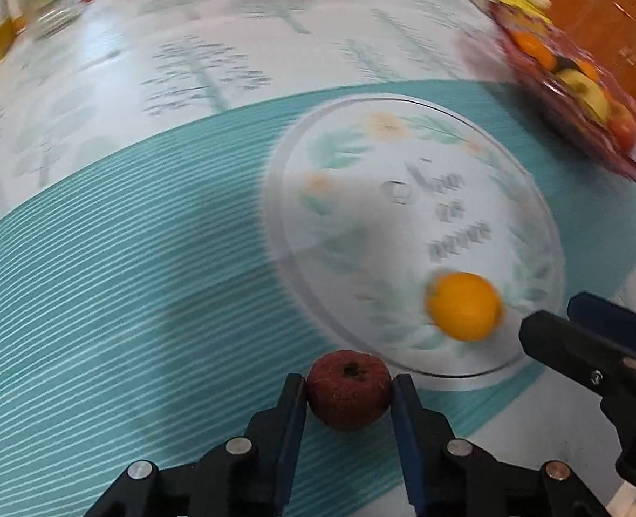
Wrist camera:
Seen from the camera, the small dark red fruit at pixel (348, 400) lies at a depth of 0.108 metres.
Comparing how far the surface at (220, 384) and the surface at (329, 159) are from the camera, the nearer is the surface at (220, 384).
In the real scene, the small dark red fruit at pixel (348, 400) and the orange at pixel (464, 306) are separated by 0.069 metres, point to point.
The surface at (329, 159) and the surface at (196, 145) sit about 0.080 metres from each other.
